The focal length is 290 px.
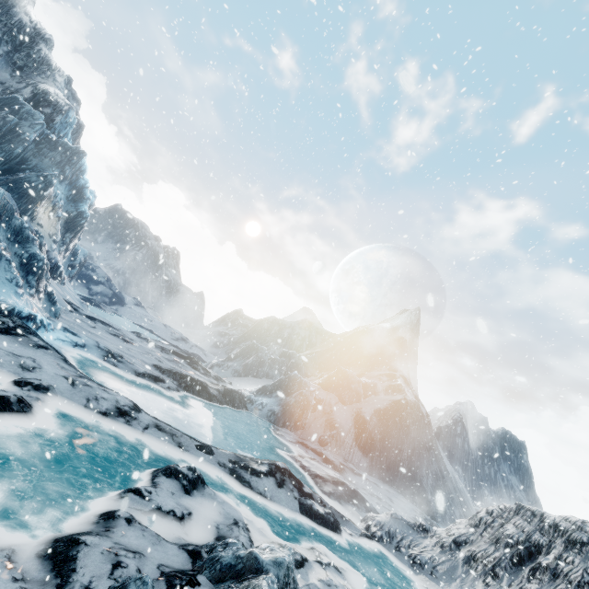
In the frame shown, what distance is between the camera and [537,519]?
43.1 feet

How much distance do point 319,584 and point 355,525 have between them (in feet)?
24.5

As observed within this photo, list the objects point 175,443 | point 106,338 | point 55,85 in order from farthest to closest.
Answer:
point 55,85
point 106,338
point 175,443

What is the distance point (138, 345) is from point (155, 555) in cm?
2630

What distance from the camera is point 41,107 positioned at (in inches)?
1211

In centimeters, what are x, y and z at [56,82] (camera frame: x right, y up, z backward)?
(-2759, 2460, -3416)

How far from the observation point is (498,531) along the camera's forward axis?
43.4 ft

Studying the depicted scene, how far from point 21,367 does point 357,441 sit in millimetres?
32369

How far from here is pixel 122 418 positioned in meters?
10.3

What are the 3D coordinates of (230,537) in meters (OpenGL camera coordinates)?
(-1.52, -5.77, -7.01)

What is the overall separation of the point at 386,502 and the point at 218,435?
48.4ft

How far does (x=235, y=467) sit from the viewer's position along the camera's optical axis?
11.6m

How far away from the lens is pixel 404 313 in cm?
7056

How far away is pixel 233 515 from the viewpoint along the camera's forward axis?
8.20 meters

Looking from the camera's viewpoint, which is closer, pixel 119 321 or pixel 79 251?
pixel 79 251

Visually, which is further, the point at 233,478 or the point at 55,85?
the point at 55,85

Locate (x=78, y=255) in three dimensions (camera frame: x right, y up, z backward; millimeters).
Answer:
(-25900, 4694, -35344)

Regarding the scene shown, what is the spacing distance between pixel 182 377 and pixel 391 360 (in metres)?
41.1

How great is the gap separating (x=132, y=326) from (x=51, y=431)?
1855 inches

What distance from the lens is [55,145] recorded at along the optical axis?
30.2 m

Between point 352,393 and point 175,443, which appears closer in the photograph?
point 175,443

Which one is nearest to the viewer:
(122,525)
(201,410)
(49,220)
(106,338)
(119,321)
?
(122,525)

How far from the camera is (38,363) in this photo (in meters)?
10.2
